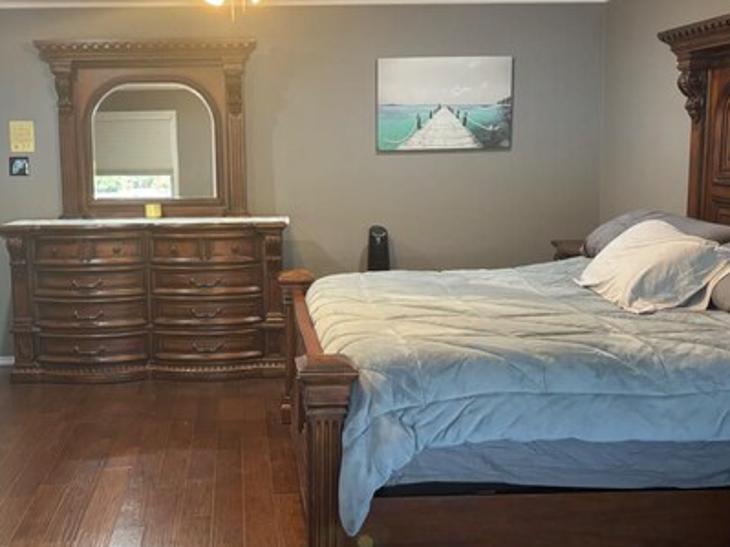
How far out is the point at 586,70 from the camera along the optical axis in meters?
5.82

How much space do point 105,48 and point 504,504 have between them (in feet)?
12.8

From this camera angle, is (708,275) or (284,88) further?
(284,88)

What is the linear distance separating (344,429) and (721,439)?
1.14 metres

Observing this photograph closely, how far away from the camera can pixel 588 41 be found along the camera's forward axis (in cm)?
579

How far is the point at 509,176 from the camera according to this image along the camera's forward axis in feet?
19.2

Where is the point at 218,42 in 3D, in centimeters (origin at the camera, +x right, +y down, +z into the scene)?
(-92, -146, 530)

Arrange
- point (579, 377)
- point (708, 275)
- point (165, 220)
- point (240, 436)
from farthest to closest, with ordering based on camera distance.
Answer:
1. point (165, 220)
2. point (240, 436)
3. point (708, 275)
4. point (579, 377)

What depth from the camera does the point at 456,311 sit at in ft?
11.2

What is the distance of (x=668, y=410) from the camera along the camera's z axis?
105 inches

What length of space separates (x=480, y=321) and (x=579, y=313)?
44 centimetres

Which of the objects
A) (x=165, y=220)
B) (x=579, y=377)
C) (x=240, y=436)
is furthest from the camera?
(x=165, y=220)

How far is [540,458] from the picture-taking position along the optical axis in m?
2.66

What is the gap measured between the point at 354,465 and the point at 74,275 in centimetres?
312

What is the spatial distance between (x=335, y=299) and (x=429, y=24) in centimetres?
267

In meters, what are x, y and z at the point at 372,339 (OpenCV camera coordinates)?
(0.02, 0.22, 2.91)

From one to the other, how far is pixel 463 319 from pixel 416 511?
854 mm

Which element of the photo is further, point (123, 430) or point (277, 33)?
point (277, 33)

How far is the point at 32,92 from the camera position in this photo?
17.6ft

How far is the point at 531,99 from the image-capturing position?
579 centimetres

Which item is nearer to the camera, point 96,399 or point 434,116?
point 96,399

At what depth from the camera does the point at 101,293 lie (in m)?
5.09

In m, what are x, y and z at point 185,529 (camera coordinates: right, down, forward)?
(-0.68, 0.97, 3.18)
